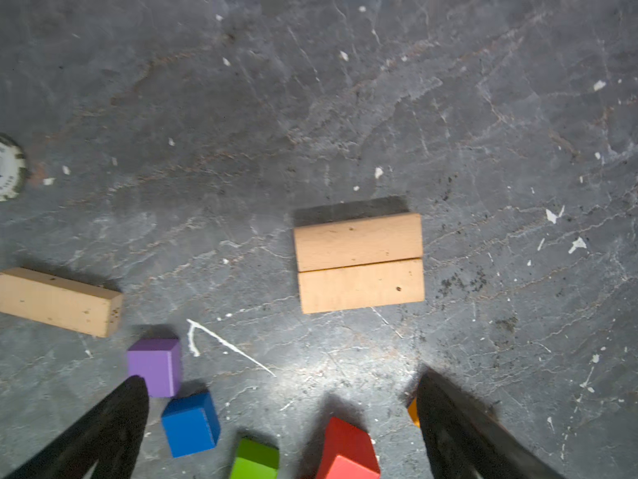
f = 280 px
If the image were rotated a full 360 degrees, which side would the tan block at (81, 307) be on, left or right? left
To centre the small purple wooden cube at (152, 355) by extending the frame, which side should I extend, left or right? left
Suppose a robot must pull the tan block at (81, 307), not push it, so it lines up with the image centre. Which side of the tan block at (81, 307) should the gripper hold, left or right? right
